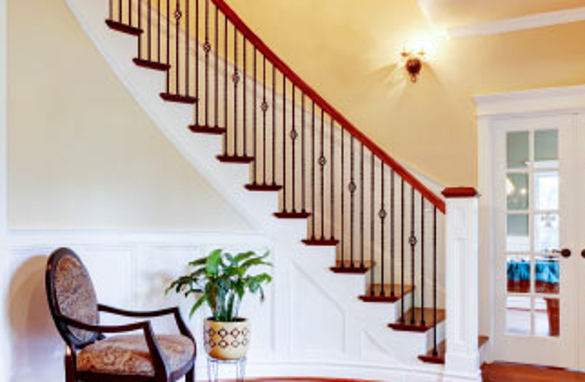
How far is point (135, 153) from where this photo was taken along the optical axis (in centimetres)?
393

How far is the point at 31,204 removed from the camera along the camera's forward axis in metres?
3.29

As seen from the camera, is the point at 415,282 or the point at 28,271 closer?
the point at 28,271

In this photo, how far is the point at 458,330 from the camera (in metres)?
4.06

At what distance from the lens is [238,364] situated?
13.2ft

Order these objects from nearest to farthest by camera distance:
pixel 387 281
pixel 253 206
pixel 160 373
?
pixel 160 373
pixel 253 206
pixel 387 281

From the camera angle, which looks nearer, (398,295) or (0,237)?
(0,237)

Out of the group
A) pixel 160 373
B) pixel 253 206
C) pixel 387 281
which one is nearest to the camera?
pixel 160 373

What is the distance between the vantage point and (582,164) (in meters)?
4.87

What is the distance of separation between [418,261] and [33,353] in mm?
3181

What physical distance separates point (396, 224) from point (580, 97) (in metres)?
1.70

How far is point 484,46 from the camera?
5.17 metres

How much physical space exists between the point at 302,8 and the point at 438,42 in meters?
1.34

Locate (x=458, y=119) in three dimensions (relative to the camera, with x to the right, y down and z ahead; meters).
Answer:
(1.39, -0.59, 5.19)

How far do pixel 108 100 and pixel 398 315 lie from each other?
2.55 metres

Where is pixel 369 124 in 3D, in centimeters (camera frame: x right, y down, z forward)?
(68, -58, 548)

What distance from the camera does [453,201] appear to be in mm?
4141

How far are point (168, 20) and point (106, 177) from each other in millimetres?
1680

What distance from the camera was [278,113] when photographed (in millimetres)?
5602

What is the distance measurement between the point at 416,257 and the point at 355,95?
1.58 m

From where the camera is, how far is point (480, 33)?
5.17m

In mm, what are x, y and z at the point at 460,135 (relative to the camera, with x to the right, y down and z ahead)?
(1405, -453, 5179)
